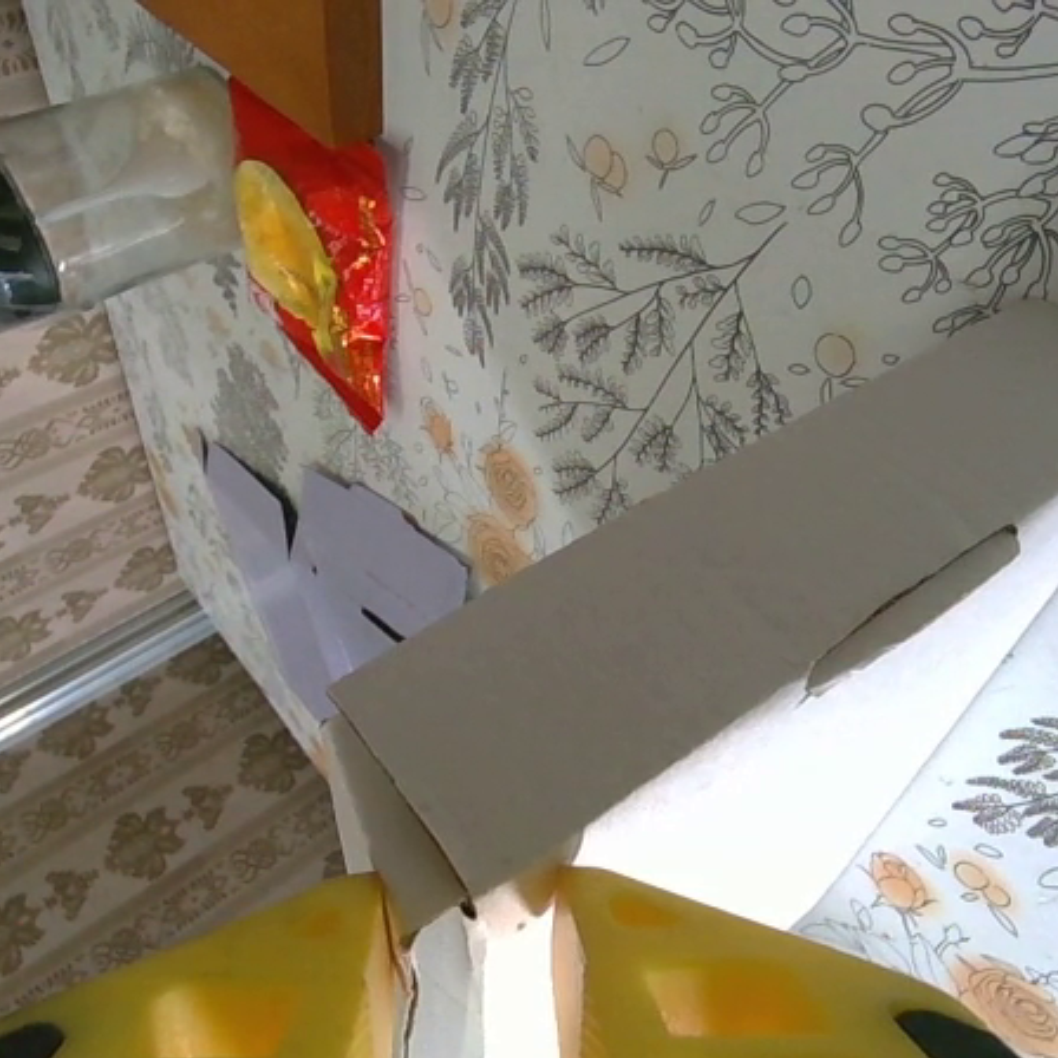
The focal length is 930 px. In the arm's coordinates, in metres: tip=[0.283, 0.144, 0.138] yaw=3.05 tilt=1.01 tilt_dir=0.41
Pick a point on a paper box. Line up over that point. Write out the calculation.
Paper box: at (702, 697)
Spot straight below the gripper: (476, 917)
Gap right in the image ≈ -0.001 m
Gap up in the image ≈ 0.012 m
Image right, in the arm's axes = (cos(yaw), sin(yaw)) = (cos(3.05), sin(3.05)) = (-0.996, 0.091)
Image up, in the arm's axes = (-sin(yaw), cos(yaw)) = (-0.091, -0.996)
Move = gap right × image right + gap up × image up = -0.001 × (-0.996, 0.091) + 0.012 × (-0.091, -0.996) = (0.000, -0.012) m
Target = tip + move = (0.283, 0.144) + (0.000, -0.012) = (0.283, 0.132) m
Length of the move = √(0.000² + (-0.012)²) = 0.012 m
Lined up to begin with (within 0.02 m)? 0.012 < 0.02, so yes
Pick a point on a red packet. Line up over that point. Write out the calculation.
Red packet: at (341, 187)
Spot straight below the gripper: (476, 917)
Gap right in the image ≈ -0.206 m
Gap up in the image ≈ -0.037 m (measured in the arm's xy plane; from this camera angle, the point appears above the landing spot)
Image right, in the arm's axes = (cos(yaw), sin(yaw)) = (cos(3.05), sin(3.05)) = (-0.996, 0.091)
Image up, in the arm's axes = (-sin(yaw), cos(yaw)) = (-0.091, -0.996)
Move = gap right × image right + gap up × image up = -0.206 × (-0.996, 0.091) + (-0.037) × (-0.091, -0.996) = (0.209, 0.018) m
Target = tip + move = (0.283, 0.144) + (0.209, 0.018) = (0.492, 0.162) m
Length of the move = √(0.209² + 0.018²) = 0.210 m
Lined up to begin with (within 0.02 m)? 0.210 ≥ 0.02, so no
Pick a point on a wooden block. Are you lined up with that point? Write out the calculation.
Wooden block: at (308, 57)
Spot straight below the gripper: (476, 917)
Gap right in the image ≈ -0.210 m
Gap up in the image ≈ -0.001 m
Image right, in the arm's axes = (cos(yaw), sin(yaw)) = (cos(3.05), sin(3.05)) = (-0.996, 0.091)
Image up, in the arm's axes = (-sin(yaw), cos(yaw)) = (-0.091, -0.996)
Move = gap right × image right + gap up × image up = -0.210 × (-0.996, 0.091) + (-0.001) × (-0.091, -0.996) = (0.209, -0.018) m
Target = tip + move = (0.283, 0.144) + (0.209, -0.018) = (0.492, 0.126) m
Length of the move = √(0.209² + (-0.018)²) = 0.210 m
Lined up (within 0.02 m)? 0.210 ≥ 0.02, so no
